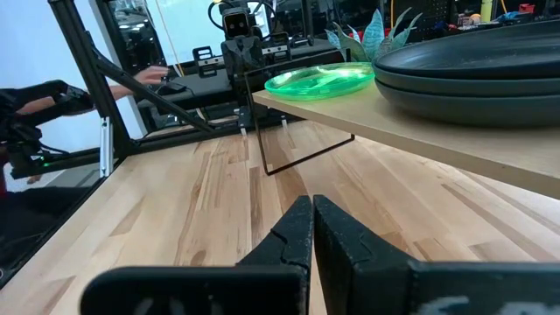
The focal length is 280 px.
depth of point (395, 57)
27.3 centimetres
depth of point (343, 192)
41.4 centimetres
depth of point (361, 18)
313.8 centimetres
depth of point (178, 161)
63.0 centimetres
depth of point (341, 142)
57.9 centimetres
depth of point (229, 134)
73.7 centimetres
